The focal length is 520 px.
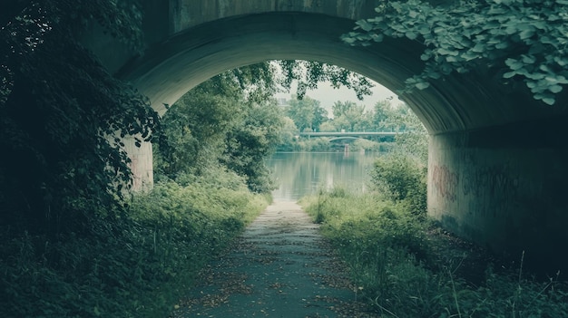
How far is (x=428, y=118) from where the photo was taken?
550 inches

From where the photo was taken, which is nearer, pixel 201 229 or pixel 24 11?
pixel 24 11

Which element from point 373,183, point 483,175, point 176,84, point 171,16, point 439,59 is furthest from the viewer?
point 373,183

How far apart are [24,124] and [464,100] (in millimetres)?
7818

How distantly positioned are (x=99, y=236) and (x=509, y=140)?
7.04 m

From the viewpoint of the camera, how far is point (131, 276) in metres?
6.36

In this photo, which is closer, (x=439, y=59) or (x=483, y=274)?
(x=439, y=59)

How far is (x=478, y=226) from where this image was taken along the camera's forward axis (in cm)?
1070

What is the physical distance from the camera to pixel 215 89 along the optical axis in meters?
17.2

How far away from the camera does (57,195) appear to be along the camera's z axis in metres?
6.09

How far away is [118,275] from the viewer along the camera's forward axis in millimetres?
6137

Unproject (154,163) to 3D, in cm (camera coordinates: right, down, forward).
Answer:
(-428, 15, 1706)

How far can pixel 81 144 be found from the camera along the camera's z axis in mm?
6109

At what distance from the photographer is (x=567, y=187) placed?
7367 mm

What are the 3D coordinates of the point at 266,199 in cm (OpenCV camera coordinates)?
(-89, 205, 2584)

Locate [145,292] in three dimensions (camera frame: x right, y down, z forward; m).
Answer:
(-1.66, 1.60, 6.17)

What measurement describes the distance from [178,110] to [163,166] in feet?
7.62

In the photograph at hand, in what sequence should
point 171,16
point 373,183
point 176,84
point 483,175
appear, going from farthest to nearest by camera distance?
point 373,183, point 176,84, point 483,175, point 171,16

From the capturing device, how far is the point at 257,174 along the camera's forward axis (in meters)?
26.9

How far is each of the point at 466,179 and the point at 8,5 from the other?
30.9ft

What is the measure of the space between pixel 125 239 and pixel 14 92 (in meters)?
2.39

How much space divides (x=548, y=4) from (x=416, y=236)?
5.38 meters

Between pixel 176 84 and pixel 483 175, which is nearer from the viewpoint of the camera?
pixel 483 175
